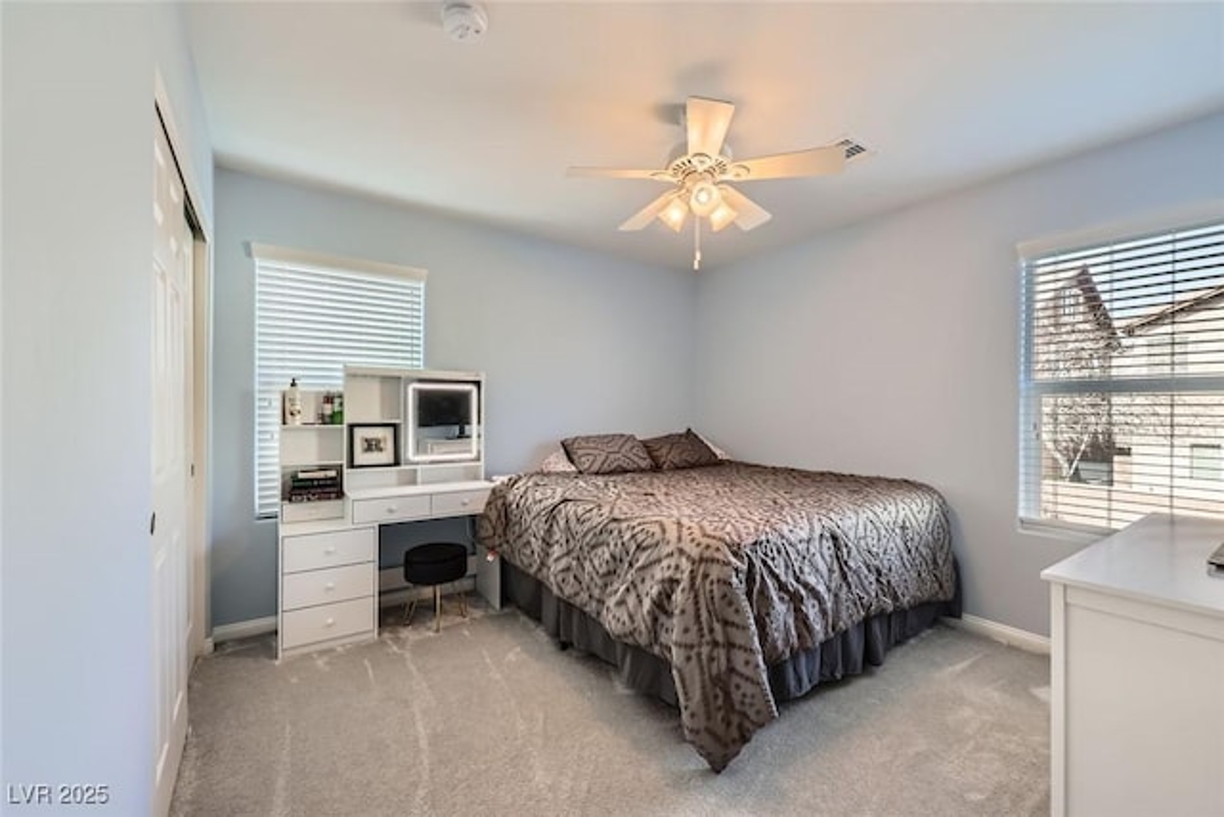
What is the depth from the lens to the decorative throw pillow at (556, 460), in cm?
372.3
